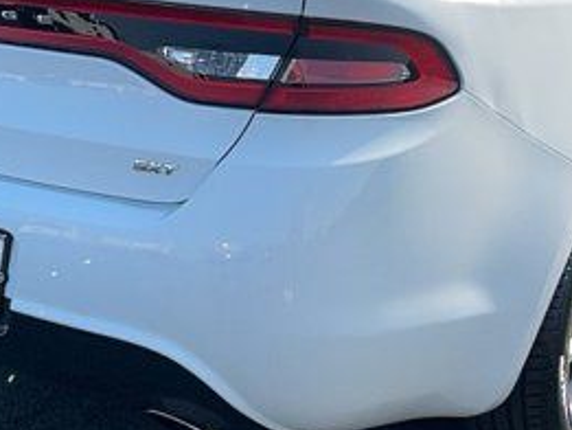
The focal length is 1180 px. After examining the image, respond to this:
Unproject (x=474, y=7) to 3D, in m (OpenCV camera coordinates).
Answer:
(0.37, -0.41, 2.33)

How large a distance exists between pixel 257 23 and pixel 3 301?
78cm

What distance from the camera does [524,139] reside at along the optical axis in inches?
95.1

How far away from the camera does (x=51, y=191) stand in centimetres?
236

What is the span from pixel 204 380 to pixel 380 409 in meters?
0.37

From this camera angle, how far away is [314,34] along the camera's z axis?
219cm

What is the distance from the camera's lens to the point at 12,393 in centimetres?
334

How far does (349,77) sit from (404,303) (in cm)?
45

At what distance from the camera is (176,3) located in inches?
89.0

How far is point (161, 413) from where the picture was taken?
238 centimetres

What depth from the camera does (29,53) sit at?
243 centimetres

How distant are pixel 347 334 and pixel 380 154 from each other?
0.34m

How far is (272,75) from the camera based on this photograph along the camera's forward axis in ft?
7.22

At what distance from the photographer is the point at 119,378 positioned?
2359 millimetres

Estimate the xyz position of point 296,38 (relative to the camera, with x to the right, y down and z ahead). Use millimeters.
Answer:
(20, -330, 2197)

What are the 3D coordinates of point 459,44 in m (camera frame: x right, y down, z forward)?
(0.33, -0.33, 2.27)

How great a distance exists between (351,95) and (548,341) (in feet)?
2.65

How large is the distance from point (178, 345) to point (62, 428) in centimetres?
102
